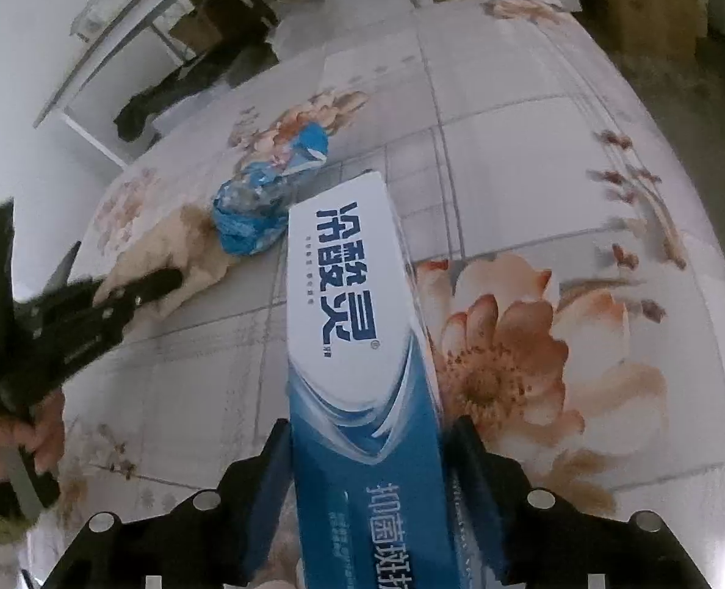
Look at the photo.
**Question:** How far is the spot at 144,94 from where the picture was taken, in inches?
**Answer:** The depth is 35.4 in.

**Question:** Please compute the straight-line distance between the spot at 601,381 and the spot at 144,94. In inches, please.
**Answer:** ~50.2 in

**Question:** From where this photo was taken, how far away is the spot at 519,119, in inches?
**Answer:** Roughly 7.0 in.

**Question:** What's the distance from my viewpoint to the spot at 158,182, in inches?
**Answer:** Estimated at 15.3 in.

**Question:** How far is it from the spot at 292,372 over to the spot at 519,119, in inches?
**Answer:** Looks like 6.8 in.

